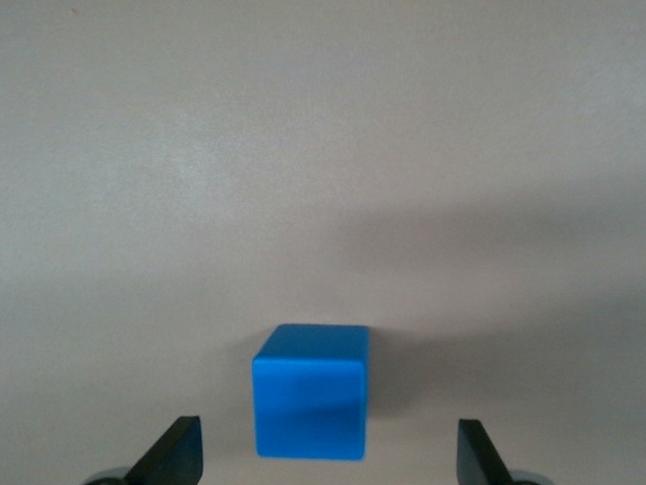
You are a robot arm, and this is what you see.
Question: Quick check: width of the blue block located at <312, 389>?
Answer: 5.0cm

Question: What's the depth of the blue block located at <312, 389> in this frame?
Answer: 18.9cm

